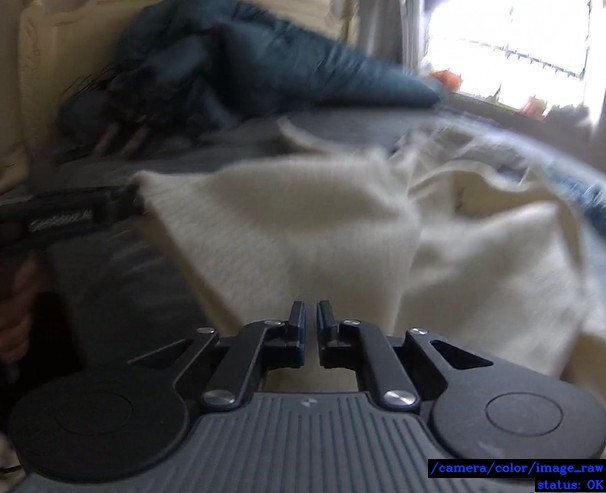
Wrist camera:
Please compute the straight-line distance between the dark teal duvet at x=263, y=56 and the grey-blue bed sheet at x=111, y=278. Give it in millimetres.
752

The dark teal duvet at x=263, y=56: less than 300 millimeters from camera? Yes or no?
no

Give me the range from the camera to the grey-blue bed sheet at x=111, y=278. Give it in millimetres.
266

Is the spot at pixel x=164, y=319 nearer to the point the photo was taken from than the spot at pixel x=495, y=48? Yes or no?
yes

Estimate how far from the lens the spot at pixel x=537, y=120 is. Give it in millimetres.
1473

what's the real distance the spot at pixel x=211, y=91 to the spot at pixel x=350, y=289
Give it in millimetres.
784

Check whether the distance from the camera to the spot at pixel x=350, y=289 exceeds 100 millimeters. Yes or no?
yes

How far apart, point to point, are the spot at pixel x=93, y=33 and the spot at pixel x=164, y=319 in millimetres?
1103

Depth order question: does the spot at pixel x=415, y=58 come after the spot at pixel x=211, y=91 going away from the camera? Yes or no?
yes

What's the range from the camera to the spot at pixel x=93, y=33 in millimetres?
676

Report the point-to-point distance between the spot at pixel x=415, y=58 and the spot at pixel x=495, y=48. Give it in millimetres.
993

